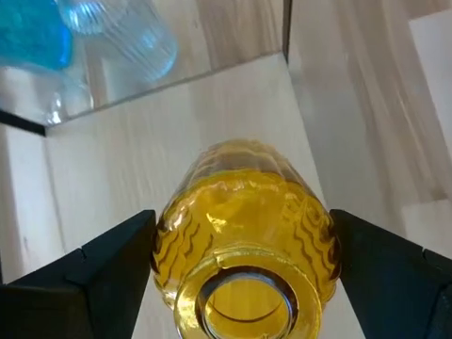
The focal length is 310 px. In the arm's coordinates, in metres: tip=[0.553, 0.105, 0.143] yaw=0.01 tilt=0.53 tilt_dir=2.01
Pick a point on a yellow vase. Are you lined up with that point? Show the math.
Yellow vase: pixel (247, 267)
Where the gripper would land: (246, 225)
Error right in the picture ≈ 0.003 m
Error up in the picture ≈ -0.011 m
Picture right, in the arm's axes = (cos(yaw), sin(yaw)) = (cos(0.01), sin(0.01)) = (1.000, 0.010)
Picture up, in the arm's axes = (-sin(yaw), cos(yaw)) = (-0.010, 1.000)
Move = error right × picture right + error up × picture up = 0.003 × (1.000, 0.010) + (-0.011) × (-0.010, 1.000) = (0.003, -0.011) m
New position = tip + move = (0.553, 0.105) + (0.003, -0.011) = (0.556, 0.094) m
Length of the move = √(0.003² + (-0.011)²) = 0.011 m
Lined up (within 0.02 m)? 0.011 < 0.02, so yes
